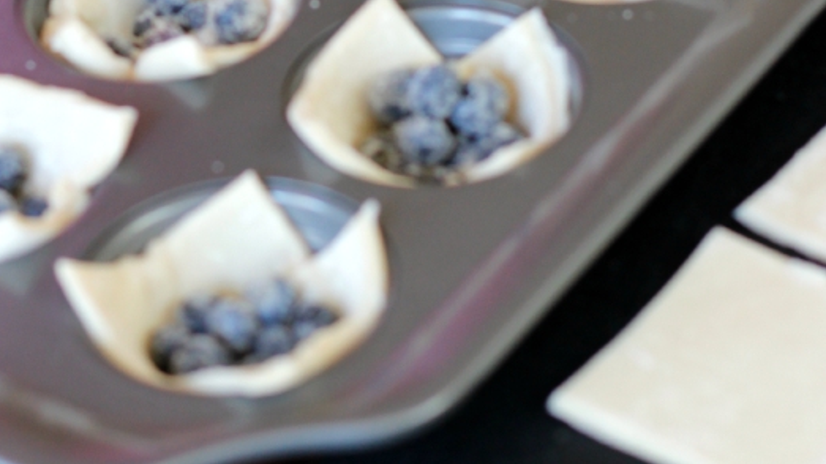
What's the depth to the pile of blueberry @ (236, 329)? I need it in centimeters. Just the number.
53.2
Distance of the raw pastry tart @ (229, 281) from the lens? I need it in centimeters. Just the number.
54.5
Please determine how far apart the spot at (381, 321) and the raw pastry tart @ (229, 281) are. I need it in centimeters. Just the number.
4.1
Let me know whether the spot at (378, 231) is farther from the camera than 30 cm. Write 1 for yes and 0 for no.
1
